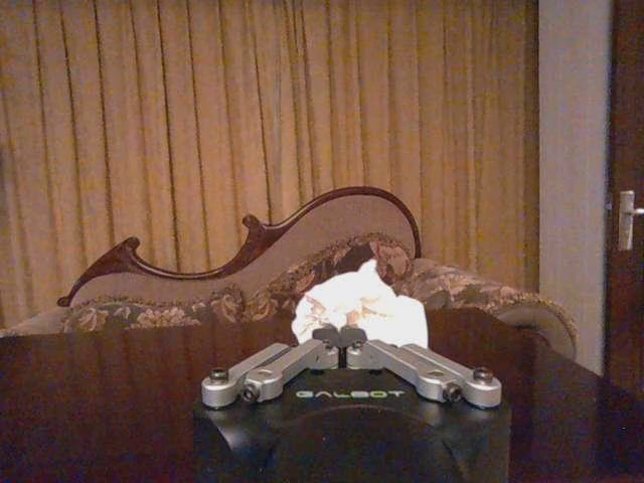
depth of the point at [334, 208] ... 1.86m.
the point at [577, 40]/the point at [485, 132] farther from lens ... The point at [485, 132].
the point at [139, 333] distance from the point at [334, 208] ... 1.29m.
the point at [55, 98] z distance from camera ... 2.21m.
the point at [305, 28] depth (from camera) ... 2.31m.
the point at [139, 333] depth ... 0.67m.
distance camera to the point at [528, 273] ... 2.57m.
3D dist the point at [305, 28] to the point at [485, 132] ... 1.27m.
